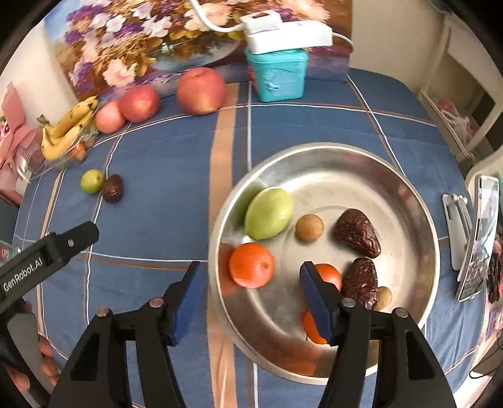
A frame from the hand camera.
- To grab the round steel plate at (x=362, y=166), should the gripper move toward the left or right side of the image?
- right
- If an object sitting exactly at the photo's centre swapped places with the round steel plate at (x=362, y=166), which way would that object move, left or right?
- right
